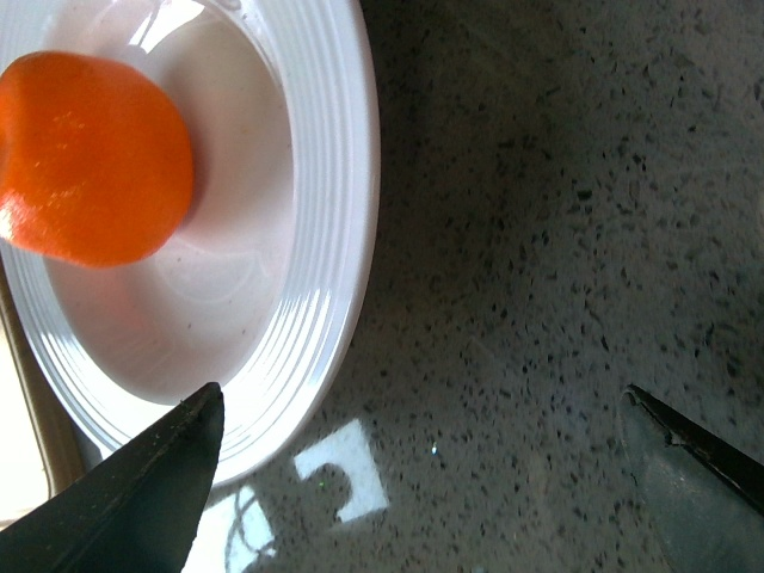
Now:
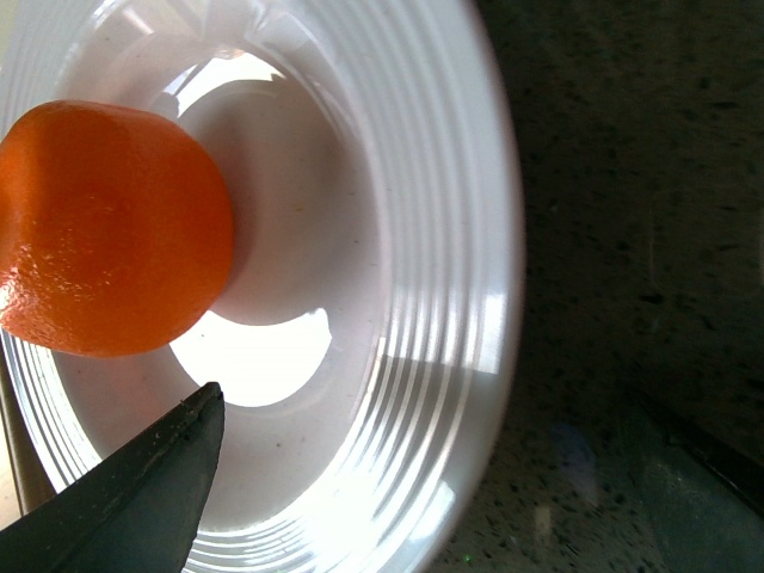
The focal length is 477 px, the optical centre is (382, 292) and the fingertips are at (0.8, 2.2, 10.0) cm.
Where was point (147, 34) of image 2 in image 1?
[112, 3]
